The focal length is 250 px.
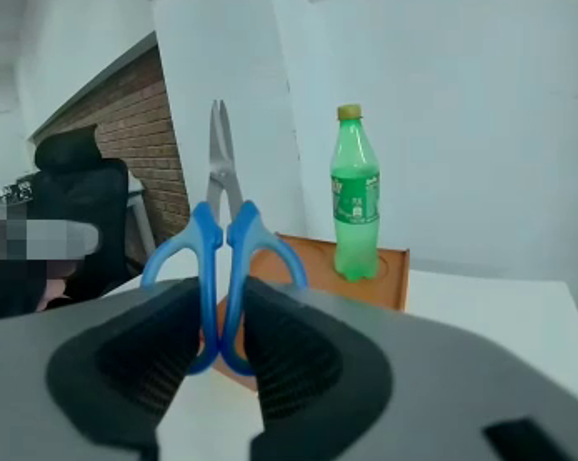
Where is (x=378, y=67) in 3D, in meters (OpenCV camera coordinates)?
(0.224, -0.350, 0.496)

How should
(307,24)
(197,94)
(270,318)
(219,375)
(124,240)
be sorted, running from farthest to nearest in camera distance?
(124,240) > (197,94) > (307,24) > (219,375) > (270,318)

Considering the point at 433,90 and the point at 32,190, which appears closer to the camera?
the point at 433,90

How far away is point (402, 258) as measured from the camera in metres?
0.41

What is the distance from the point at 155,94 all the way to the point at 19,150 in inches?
174.57

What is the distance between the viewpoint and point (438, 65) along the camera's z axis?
44.3 cm

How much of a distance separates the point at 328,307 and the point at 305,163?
0.46 m

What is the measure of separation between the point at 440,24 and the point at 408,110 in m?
0.20

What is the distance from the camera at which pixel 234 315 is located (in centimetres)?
11.8

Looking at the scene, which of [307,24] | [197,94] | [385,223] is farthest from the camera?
[385,223]

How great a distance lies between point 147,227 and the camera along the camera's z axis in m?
1.35

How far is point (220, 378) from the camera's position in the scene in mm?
321

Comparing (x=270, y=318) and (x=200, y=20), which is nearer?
(x=270, y=318)

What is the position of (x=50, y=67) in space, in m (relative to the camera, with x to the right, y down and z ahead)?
(-1.871, -1.217, 1.119)

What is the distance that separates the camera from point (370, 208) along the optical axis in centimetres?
33.2

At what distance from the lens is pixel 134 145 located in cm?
112.8

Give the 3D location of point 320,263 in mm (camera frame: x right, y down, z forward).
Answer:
(51, 54, 427)

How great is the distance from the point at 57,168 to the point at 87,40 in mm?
752

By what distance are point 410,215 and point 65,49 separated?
2.03 meters

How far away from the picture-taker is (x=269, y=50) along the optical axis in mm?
411

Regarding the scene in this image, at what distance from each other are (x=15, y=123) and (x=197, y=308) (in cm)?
538.0

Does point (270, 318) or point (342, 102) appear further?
point (342, 102)

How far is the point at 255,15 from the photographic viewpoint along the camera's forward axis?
380 mm
